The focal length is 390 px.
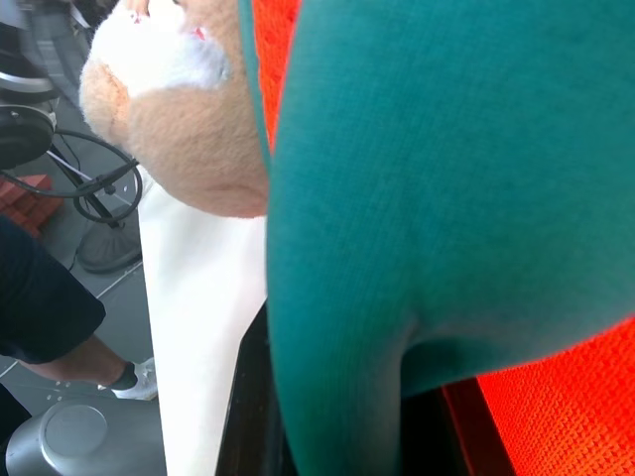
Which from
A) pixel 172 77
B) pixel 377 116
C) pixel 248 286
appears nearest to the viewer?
pixel 377 116

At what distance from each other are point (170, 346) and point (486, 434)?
0.845 feet

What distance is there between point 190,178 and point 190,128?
13mm

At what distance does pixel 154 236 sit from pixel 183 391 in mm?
158

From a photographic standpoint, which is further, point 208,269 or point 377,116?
point 208,269

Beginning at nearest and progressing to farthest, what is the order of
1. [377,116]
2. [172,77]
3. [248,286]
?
[377,116] → [172,77] → [248,286]

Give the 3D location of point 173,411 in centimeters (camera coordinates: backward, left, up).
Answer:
(-24.5, 8.8, -11.0)

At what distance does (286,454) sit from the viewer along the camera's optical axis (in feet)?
0.177

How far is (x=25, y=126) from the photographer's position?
27.2 cm

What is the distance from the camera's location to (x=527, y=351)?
0.205ft

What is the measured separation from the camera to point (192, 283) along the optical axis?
30.5 cm

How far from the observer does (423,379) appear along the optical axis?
61 mm

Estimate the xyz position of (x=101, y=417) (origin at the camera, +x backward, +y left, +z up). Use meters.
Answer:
(-0.370, 0.202, -0.173)

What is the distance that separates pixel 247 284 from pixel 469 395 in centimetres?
23.8

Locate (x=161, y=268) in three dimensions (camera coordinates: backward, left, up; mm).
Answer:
(-327, 127, -25)

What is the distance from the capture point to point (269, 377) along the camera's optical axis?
6.1 cm

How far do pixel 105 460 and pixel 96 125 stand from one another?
35.6 centimetres

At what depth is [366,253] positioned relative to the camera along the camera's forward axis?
0.168ft

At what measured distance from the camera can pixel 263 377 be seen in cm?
6.1

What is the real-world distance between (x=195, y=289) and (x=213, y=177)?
8.65 inches

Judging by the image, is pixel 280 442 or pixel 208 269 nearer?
pixel 280 442

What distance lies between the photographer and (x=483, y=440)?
5.5 centimetres
